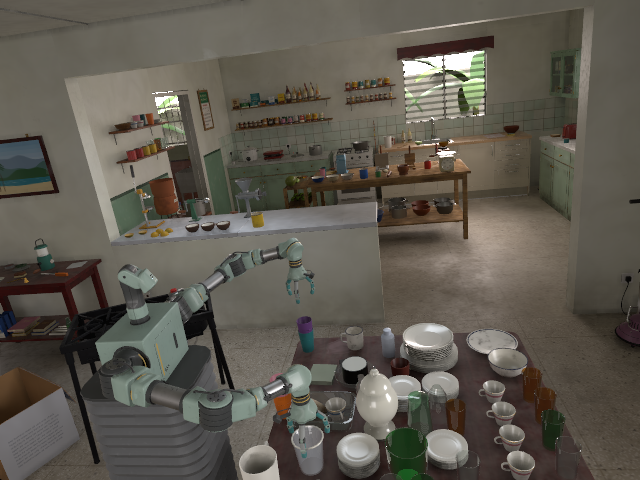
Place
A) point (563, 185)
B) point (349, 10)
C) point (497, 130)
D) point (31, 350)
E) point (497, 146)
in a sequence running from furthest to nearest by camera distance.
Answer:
point (497, 130), point (497, 146), point (563, 185), point (31, 350), point (349, 10)

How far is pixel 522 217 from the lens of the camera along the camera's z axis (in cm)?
604.5

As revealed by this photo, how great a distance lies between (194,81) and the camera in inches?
251.71

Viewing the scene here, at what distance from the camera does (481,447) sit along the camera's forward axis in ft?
5.117

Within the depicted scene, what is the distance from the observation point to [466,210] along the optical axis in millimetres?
5415

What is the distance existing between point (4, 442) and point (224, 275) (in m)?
1.789

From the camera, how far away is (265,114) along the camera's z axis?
7587mm

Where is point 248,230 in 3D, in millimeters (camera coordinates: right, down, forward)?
(-595, -79, 3818)

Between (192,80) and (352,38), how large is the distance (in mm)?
3777

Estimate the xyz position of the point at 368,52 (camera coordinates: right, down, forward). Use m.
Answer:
(0.748, -2.891, 7.074)

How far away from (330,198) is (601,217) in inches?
173.84

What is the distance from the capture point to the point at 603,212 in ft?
11.104

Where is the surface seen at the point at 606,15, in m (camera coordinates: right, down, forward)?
(1.852, -1.451, 2.965)

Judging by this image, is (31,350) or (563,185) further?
(563,185)

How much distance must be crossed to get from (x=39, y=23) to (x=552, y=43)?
258.60 inches

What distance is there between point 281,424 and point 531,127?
269.23 inches

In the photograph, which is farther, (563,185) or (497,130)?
(497,130)

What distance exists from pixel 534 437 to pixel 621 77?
2650mm

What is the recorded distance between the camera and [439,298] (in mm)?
4202

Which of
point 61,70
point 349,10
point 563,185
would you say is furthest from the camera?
point 563,185

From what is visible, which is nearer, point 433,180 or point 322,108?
point 433,180

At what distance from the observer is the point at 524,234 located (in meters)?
5.460

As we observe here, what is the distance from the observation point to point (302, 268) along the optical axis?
2.100 metres
